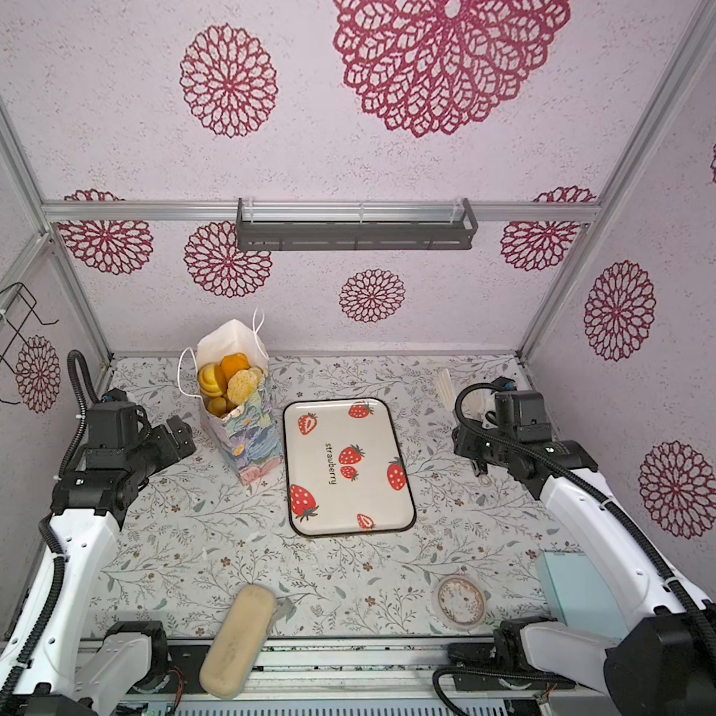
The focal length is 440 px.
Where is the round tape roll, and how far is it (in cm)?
(459, 602), 83.2 cm
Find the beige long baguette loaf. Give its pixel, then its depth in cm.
(249, 613), 79.2 cm
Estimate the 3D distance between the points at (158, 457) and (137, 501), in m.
0.33
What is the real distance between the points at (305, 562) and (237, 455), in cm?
25.2
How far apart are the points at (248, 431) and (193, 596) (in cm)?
32.8
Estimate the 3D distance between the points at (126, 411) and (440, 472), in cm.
70.8
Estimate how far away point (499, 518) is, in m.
0.94
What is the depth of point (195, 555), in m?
0.89
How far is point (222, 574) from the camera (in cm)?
86.4
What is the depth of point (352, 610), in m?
0.82
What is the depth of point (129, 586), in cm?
85.2
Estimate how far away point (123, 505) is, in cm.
53.7
